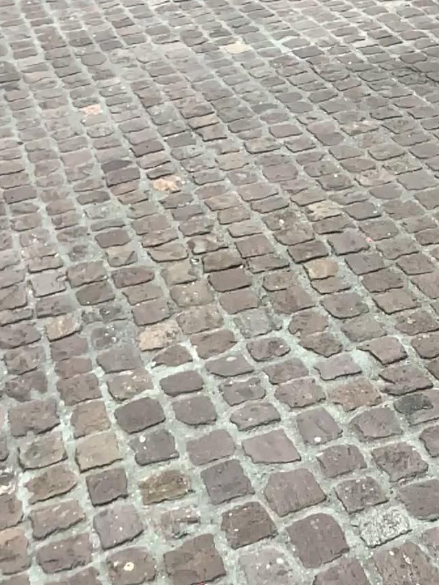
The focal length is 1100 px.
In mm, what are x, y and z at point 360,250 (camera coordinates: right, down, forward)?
(358, -107, 2795)

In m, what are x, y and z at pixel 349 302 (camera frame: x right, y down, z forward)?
(0.31, 0.02, 2.60)

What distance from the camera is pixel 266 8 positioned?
4.51 meters

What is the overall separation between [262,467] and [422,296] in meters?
0.68

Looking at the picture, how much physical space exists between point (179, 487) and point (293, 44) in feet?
7.98

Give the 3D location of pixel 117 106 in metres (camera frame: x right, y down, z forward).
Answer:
(-0.35, -0.65, 3.81)

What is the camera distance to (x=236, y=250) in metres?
2.86

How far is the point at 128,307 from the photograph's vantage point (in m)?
2.69

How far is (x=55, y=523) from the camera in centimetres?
208

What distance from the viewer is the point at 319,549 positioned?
1.95 meters

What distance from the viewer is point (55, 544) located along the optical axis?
2.03 metres

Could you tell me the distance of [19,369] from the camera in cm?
252

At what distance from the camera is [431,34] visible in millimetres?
4092

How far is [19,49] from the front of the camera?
4430 millimetres
